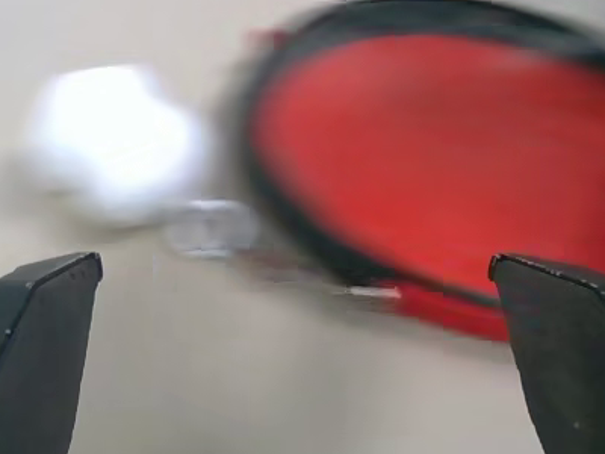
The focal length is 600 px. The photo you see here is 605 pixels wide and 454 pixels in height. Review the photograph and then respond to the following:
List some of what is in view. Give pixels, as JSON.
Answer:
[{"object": "pom", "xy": [109, 141]}]

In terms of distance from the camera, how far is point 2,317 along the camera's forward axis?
0.221ft

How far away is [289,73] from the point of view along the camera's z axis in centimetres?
26.7

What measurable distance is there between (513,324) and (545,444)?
0.063 ft

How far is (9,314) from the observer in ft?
0.223

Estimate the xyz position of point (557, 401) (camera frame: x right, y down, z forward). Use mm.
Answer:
(36, 25, 87)

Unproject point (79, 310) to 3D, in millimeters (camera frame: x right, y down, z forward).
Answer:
(-34, 13, 90)

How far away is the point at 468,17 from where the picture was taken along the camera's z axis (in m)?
0.299

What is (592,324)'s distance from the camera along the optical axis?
0.260ft

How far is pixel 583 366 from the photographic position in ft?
0.265

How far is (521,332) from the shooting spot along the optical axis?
0.099m

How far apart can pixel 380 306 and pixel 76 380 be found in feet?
0.404

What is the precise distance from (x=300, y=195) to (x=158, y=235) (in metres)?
0.054

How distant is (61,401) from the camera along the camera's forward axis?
0.079 metres
